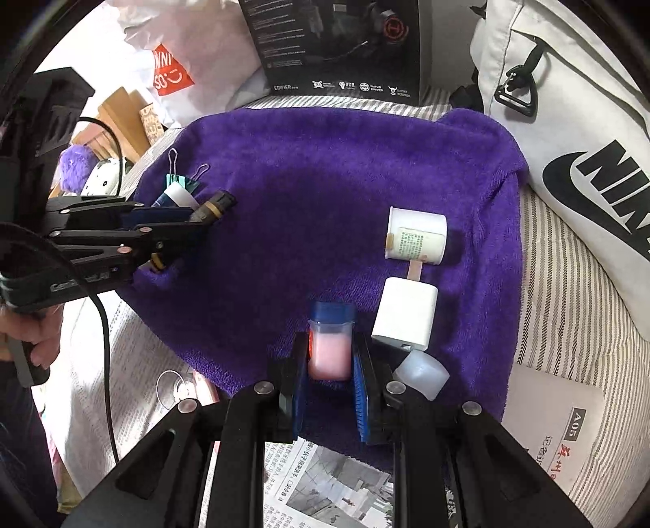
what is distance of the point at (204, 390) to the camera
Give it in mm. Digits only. 133
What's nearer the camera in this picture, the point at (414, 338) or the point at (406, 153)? point at (414, 338)
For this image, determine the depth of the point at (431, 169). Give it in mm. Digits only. 164
